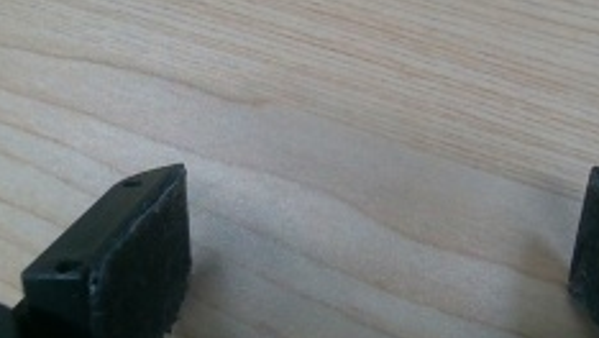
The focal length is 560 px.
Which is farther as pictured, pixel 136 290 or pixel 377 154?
pixel 377 154

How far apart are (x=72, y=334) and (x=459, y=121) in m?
0.090

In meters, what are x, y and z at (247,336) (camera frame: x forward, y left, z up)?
(0.102, 0.009, -0.031)

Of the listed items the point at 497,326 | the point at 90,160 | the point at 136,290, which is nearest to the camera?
the point at 136,290

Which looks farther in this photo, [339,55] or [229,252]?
[339,55]

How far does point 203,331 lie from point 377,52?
74 millimetres

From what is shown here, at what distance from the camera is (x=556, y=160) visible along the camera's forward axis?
0.116 metres

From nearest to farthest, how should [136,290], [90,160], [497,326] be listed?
[136,290], [497,326], [90,160]

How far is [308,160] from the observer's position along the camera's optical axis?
0.119 m

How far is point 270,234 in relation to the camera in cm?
11.1

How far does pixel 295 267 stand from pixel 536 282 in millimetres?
46

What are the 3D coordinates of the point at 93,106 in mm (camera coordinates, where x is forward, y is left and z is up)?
(128, 46, 14)

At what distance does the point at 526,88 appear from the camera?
0.410 feet

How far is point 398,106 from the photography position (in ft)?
0.408

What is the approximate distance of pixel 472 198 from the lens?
11.3 centimetres

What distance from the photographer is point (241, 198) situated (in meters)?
0.115

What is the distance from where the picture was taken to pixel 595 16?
5.28 inches

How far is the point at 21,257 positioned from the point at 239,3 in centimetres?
7.7

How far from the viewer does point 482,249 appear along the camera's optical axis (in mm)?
107

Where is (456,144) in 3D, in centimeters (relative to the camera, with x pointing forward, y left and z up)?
(11.9, -3.4, 0.5)

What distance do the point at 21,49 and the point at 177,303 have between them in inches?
3.10

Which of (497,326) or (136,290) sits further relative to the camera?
(497,326)

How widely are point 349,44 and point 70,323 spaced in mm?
94
